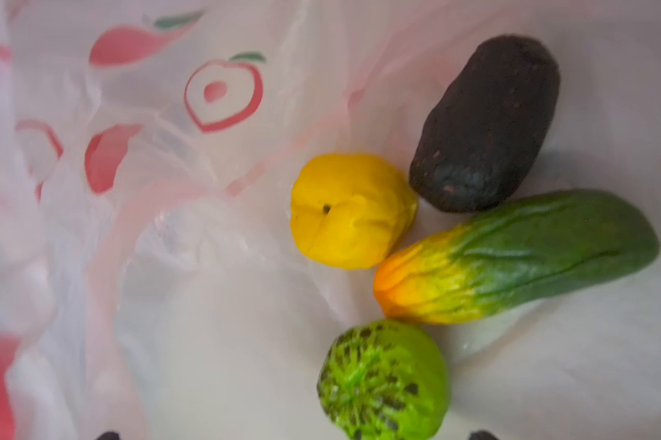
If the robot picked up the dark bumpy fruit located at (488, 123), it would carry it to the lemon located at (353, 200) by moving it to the left in the frame.
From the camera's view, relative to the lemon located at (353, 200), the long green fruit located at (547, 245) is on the right.
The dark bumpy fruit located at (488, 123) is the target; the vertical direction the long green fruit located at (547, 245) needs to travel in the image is up.
